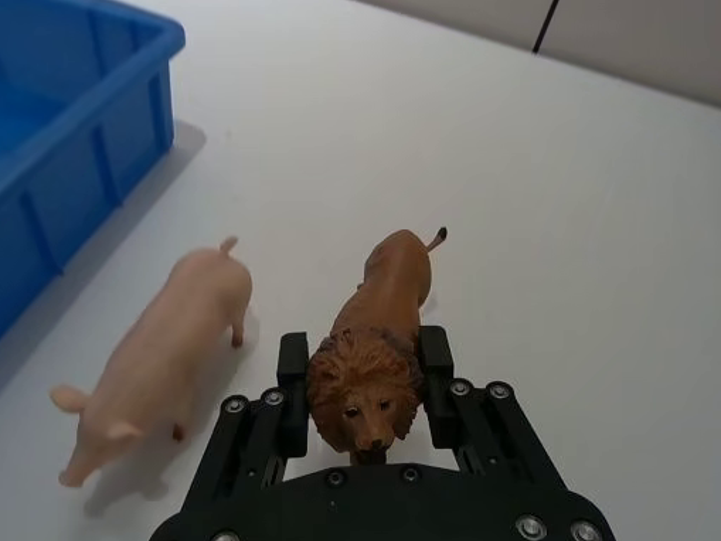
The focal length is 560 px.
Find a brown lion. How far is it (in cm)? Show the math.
Position in the image: (390, 279)
Opposite edges: (321, 340), (416, 349)
Size in the image = sqrt((416 - 321)**2 + (349 - 340)**2) = 95 px
Physical size ~ 2.7 cm
Depth = focal length * physical size / size in the image = 560 * 2.7 / 95 = 15.9 cm
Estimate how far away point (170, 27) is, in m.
0.274
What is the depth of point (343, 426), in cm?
14.7
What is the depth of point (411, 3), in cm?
47.9
